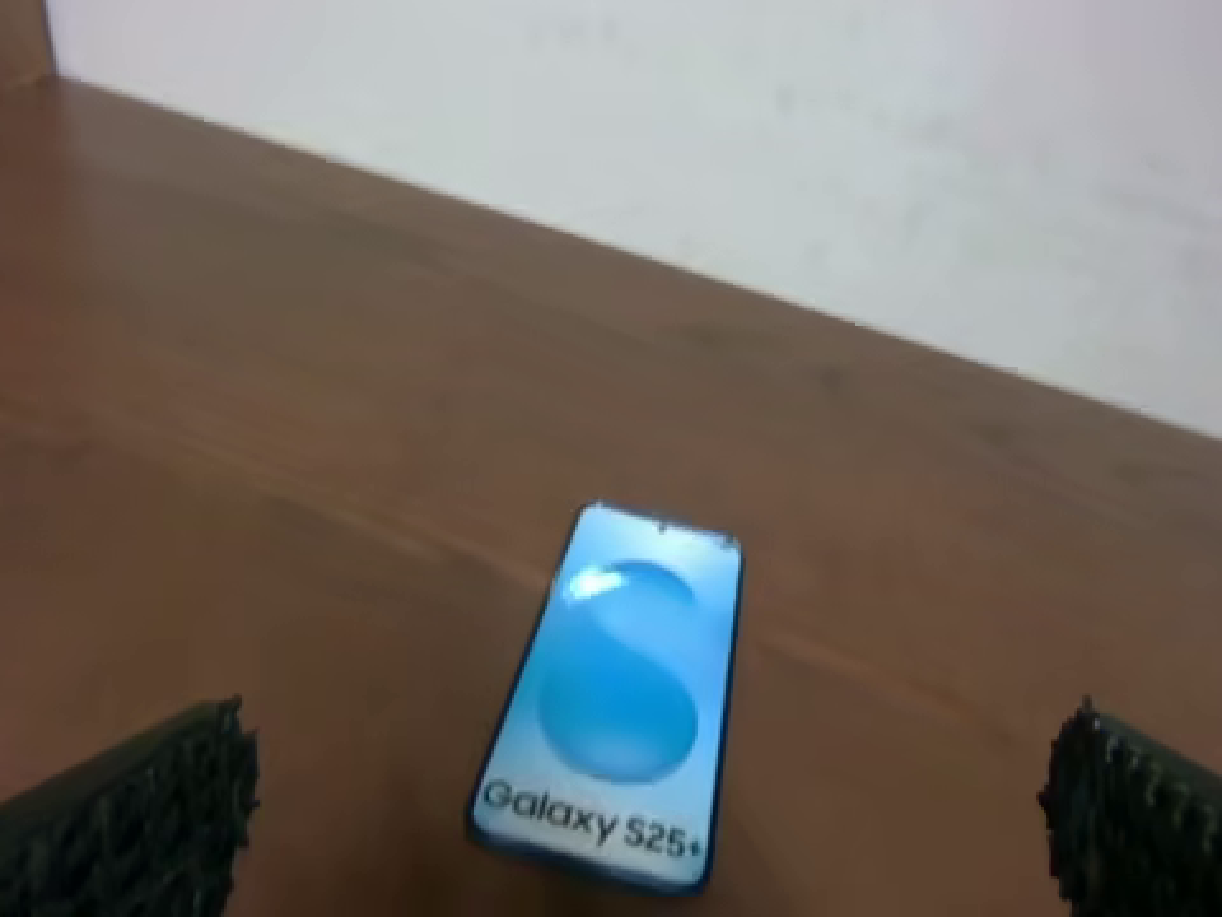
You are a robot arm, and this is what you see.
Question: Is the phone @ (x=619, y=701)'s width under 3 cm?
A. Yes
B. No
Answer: B.

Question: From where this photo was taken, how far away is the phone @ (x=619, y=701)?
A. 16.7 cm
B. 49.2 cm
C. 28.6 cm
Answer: C.

